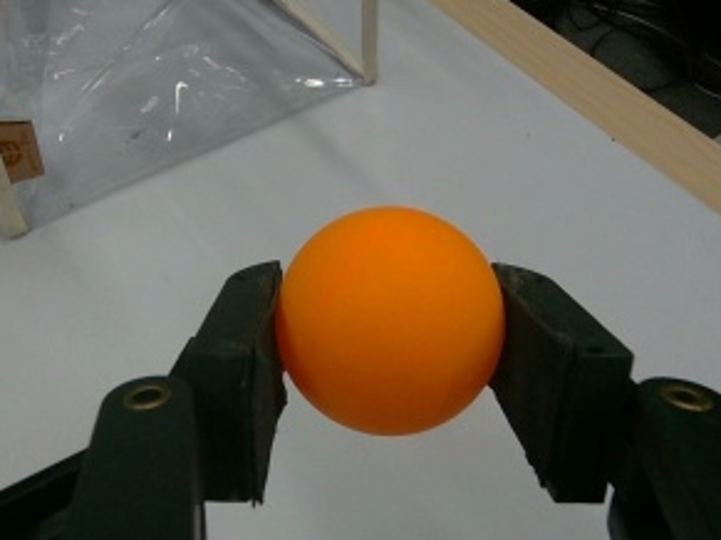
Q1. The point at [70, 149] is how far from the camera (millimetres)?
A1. 311 millimetres

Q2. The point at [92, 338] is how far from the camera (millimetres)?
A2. 249 millimetres

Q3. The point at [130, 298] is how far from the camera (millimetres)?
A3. 263 millimetres

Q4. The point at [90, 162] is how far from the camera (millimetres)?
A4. 307 millimetres

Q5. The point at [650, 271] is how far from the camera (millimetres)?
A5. 311 millimetres

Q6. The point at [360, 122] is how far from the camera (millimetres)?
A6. 353 millimetres

